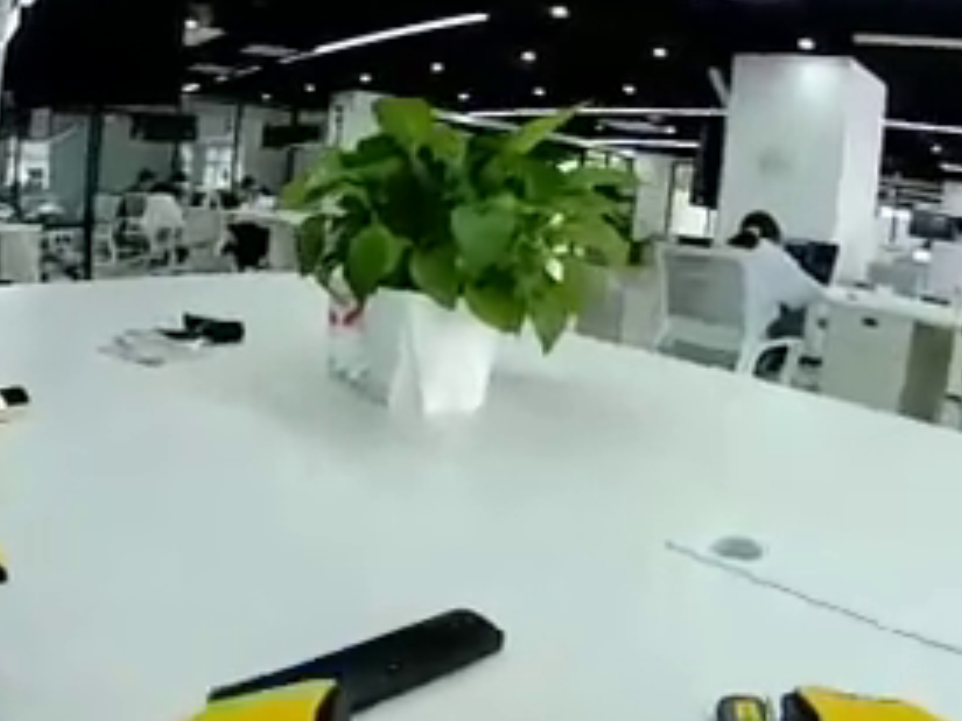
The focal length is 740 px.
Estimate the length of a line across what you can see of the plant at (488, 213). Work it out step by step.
Real span ≈ 35.4 cm
Opposite edges: (312, 171), (628, 247)
Apparent span = √((628 − 312)² + (247 − 171)²) = 325 px
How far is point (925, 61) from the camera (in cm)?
509.7
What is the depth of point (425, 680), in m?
0.32
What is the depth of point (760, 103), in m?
5.33
